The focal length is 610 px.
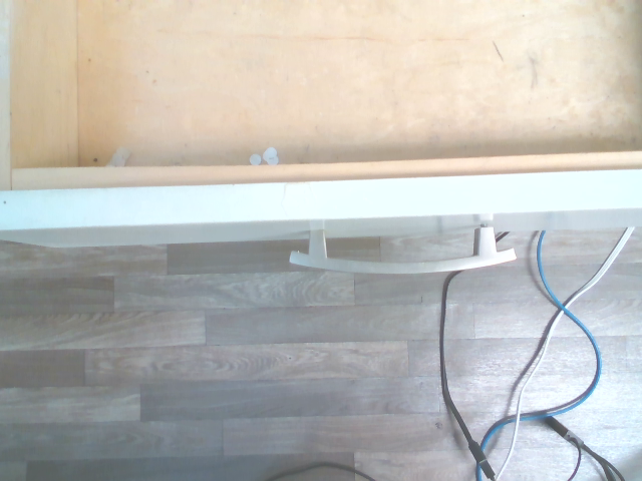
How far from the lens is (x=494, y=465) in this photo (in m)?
1.06

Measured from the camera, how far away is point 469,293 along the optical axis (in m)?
1.08

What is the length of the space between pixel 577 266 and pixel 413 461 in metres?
0.45

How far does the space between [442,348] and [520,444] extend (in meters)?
0.21

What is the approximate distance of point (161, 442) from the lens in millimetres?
1065

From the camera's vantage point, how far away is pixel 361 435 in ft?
3.50

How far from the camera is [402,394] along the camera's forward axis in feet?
3.51

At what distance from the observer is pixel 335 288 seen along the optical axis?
1079 millimetres

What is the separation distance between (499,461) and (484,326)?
0.23 metres

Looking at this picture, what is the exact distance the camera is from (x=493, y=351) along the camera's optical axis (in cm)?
107.4

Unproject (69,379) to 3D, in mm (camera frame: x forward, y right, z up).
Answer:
(1071, -438, -240)

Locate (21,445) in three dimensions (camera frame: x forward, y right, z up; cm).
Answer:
(106.6, -52.0, -35.5)

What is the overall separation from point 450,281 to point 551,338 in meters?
0.20

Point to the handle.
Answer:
[402,268]

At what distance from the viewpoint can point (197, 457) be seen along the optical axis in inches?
41.90
